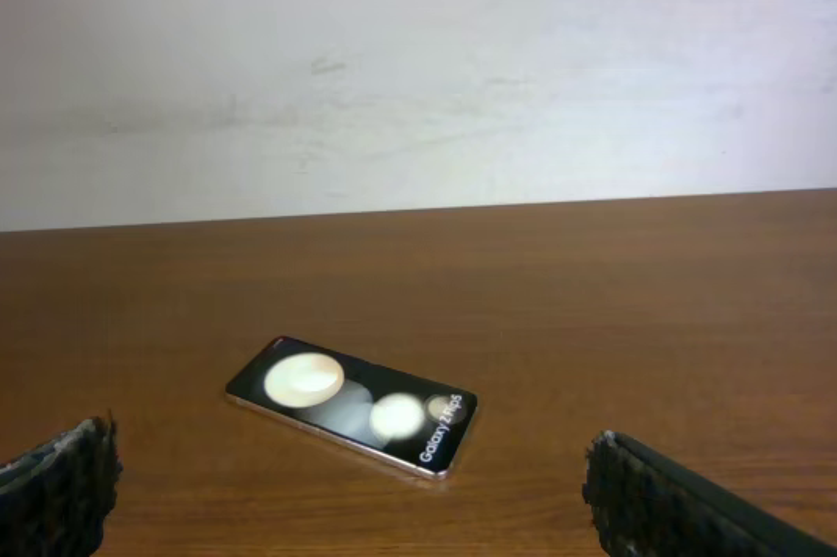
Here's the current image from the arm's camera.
> How far are you from the phone seen at x=398, y=415? Measure from the fingertips. Report lengths in millimetres.
Estimated at 238 millimetres.
